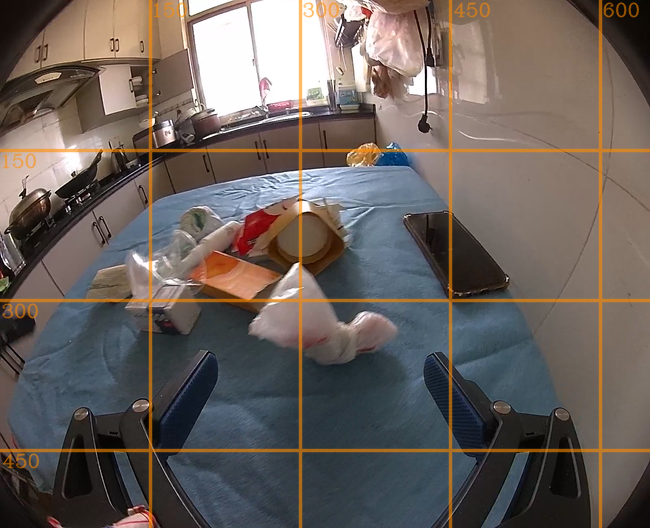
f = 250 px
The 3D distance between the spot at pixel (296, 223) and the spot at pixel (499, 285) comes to 22.2 centimetres.
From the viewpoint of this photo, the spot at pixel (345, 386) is 16.6 centimetres away.
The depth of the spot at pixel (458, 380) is 7.7 centimetres.
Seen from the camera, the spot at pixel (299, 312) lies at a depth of 14.5 centimetres.
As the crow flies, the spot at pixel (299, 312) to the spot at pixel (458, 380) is 9.5 centimetres.
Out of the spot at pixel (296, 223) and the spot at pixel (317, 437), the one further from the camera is the spot at pixel (296, 223).
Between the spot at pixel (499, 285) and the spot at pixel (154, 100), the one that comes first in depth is the spot at pixel (499, 285).
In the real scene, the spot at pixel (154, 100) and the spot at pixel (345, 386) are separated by 250.7 centimetres, point to point.
